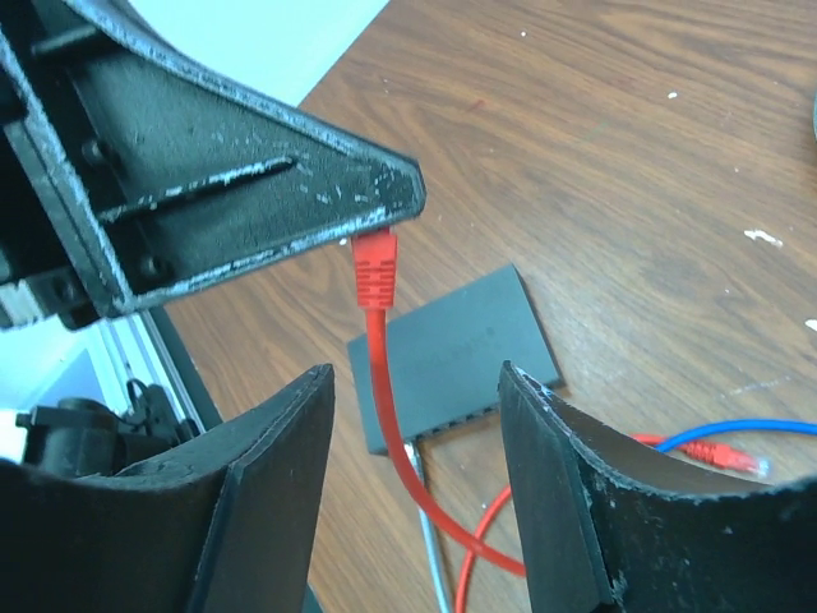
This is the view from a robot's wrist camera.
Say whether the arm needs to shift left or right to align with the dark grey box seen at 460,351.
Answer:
right
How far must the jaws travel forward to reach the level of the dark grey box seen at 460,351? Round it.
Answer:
14cm
